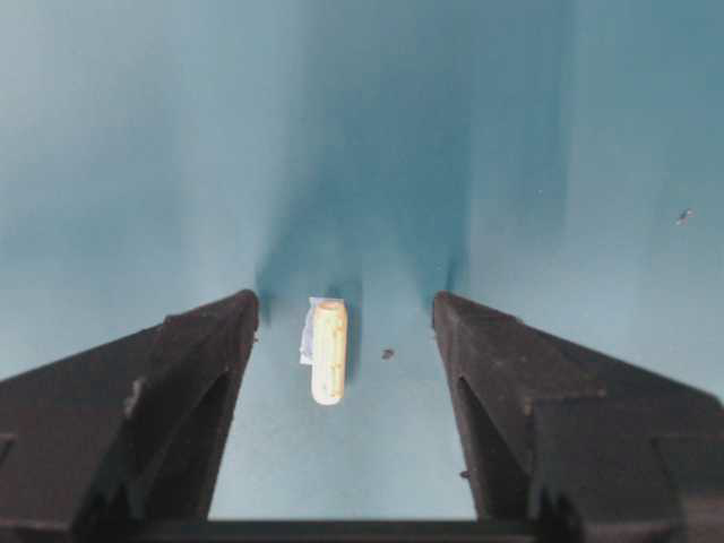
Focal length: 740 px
**Question:** What is the depth value of the spot at 416,432, in centimetres? A rough figure will do.
**Answer:** Around 19 cm.

**Question:** What is the depth value of the spot at 86,40, in centimetres? A rough figure will do.
**Answer:** Around 16 cm.

**Question:** What is the depth value of the spot at 630,431, in centimetres? A rough figure will do.
**Answer:** Around 8 cm.

